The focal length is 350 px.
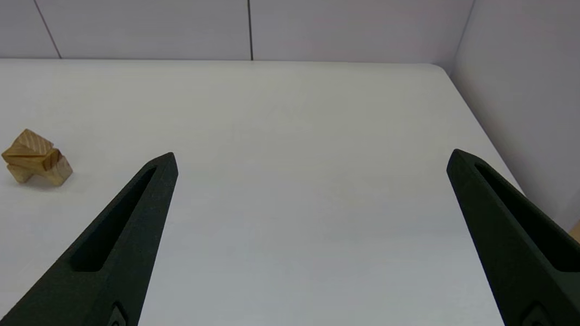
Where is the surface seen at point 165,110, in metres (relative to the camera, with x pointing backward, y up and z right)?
(-0.569, 0.086, -0.204)

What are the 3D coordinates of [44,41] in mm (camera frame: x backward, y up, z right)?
(-673, 237, -477)

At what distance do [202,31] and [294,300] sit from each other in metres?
0.53

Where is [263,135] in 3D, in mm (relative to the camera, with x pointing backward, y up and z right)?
(-519, 40, -39)

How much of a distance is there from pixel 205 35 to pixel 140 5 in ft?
0.40

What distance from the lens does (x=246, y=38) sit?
2.170 ft

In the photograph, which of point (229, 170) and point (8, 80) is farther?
point (8, 80)

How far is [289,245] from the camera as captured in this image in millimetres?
363

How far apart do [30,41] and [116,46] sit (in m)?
0.17

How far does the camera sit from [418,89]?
637mm

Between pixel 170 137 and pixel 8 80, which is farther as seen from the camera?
pixel 8 80

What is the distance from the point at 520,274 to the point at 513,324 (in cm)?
1.3

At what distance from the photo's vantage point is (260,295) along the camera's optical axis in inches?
12.55

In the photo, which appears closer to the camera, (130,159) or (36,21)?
(130,159)

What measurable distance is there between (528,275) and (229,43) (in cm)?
66.1

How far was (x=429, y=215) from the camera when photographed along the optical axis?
0.40 metres

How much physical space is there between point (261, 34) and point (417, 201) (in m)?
0.42

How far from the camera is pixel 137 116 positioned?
55.6 cm

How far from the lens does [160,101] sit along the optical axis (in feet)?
1.94

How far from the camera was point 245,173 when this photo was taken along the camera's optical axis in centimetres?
45.0

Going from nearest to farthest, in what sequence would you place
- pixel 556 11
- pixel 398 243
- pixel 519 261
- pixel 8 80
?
pixel 519 261 → pixel 398 243 → pixel 556 11 → pixel 8 80

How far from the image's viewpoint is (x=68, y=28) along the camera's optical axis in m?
0.65

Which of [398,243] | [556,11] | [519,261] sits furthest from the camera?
[556,11]
